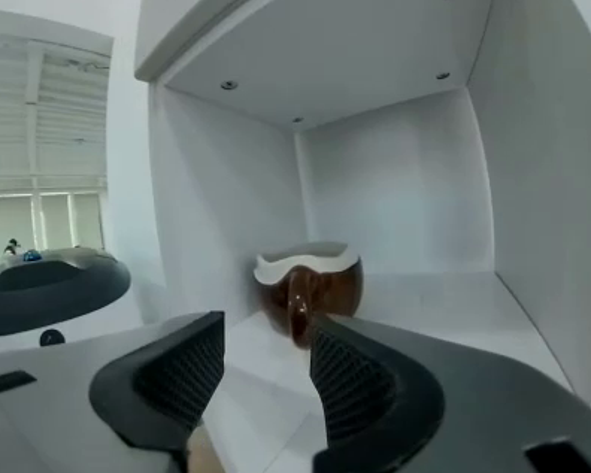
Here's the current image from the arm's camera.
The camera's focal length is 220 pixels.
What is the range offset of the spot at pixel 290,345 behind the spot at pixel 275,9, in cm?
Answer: Close to 9.0 cm.
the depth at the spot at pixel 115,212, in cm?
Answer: It's roughly 92.2 cm from the lens.
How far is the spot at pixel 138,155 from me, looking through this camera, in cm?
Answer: Around 70.5 cm.
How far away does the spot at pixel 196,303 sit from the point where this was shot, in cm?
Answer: About 18.6 cm.
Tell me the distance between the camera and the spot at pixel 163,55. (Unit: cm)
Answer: Its depth is about 13.0 cm.
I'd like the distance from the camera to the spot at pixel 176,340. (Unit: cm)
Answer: About 8.0 cm from the camera.
